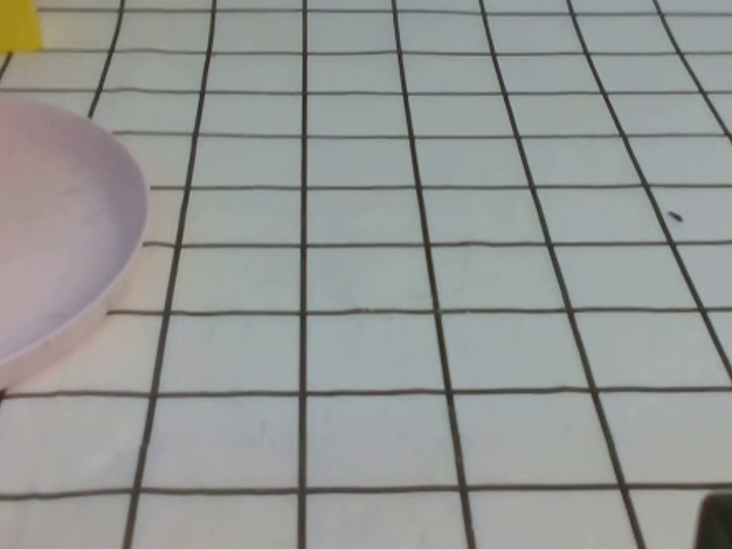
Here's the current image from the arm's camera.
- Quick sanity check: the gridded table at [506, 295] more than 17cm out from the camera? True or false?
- True
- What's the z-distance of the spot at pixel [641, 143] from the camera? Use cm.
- Roughly 50cm
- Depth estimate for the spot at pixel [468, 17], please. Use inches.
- Roughly 23in
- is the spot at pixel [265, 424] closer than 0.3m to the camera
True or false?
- False
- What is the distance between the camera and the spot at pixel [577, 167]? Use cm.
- Roughly 48cm
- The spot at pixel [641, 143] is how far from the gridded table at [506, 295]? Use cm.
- Roughly 14cm
